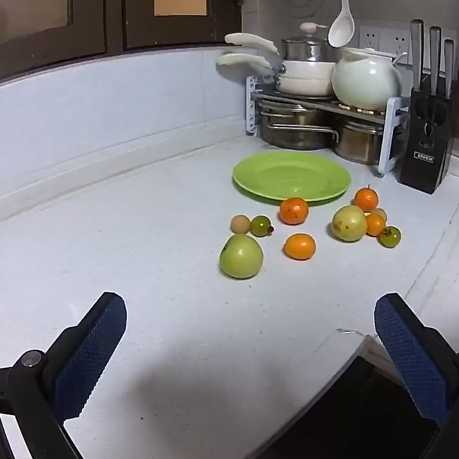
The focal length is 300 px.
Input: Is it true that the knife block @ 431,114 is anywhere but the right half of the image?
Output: no
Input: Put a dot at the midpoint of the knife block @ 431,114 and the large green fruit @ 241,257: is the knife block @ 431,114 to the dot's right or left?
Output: right
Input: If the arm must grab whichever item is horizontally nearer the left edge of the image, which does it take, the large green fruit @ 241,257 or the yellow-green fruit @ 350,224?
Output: the large green fruit
